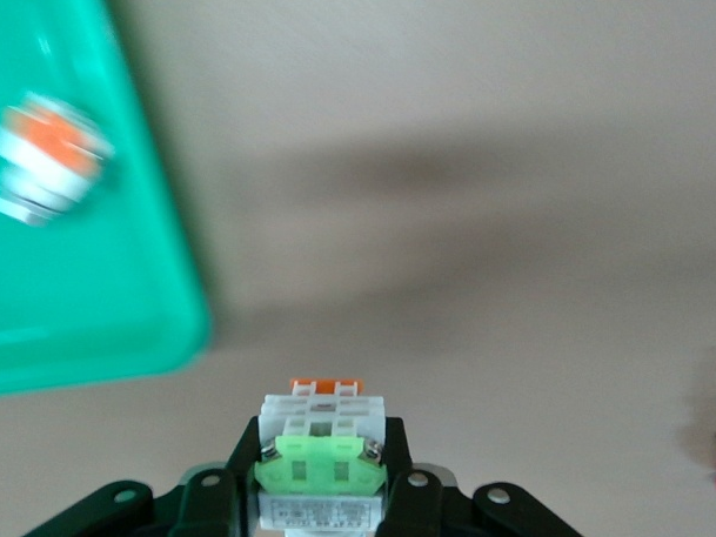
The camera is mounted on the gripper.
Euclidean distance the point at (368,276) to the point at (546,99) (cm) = 13.6
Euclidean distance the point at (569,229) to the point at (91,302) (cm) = 29.7
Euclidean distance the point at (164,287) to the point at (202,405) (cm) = 9.4
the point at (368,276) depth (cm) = 27.6
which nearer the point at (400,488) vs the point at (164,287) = point at (400,488)
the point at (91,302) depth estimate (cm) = 28.9
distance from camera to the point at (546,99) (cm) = 23.4
